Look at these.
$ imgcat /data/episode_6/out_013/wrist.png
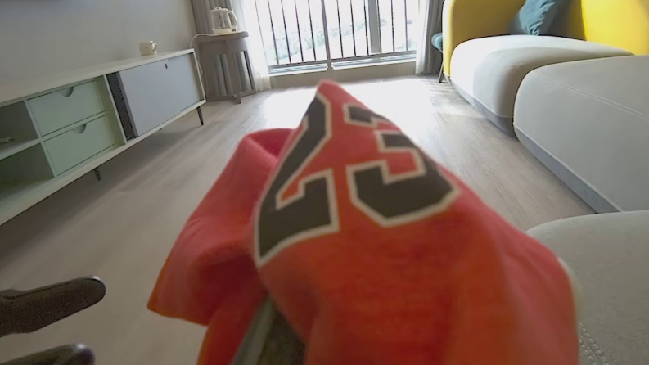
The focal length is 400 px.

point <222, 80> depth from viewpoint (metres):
3.38
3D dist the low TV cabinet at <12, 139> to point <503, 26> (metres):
2.62
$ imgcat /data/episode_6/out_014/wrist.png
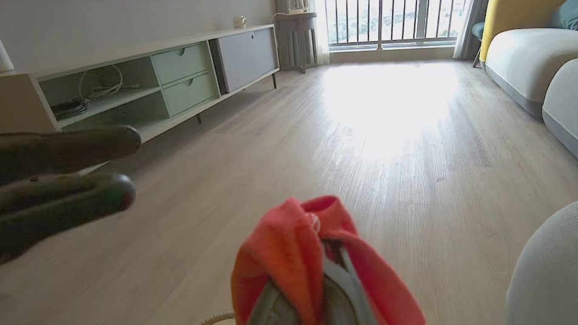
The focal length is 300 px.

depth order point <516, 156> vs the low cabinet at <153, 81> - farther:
low cabinet at <153, 81>
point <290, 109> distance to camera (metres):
2.12
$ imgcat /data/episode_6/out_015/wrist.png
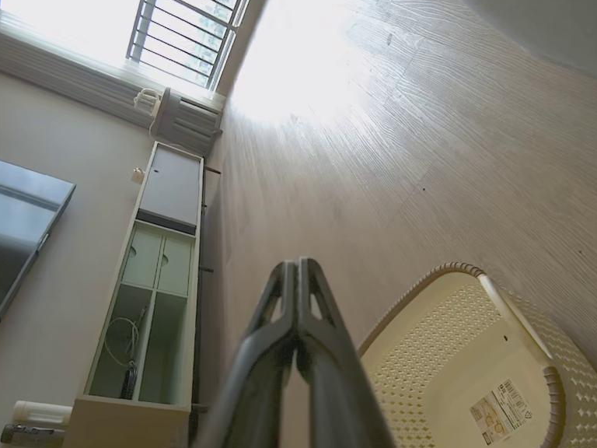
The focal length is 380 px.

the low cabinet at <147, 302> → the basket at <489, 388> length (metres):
1.47
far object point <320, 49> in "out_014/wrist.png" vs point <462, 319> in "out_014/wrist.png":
point <320, 49> in "out_014/wrist.png"
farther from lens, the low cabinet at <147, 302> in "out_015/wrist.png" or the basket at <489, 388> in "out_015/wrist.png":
low cabinet
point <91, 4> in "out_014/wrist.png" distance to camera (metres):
1.51
